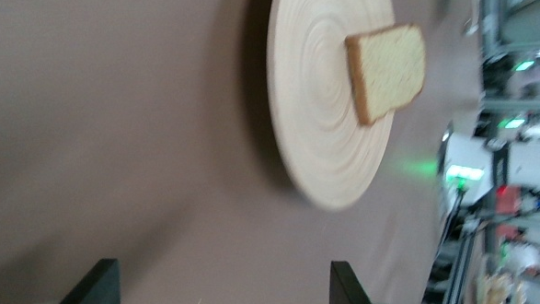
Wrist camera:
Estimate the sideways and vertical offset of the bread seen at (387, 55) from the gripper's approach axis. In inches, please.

right 7.3 inches, then up 5.3 inches

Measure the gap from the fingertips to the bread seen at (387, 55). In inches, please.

14.8 inches

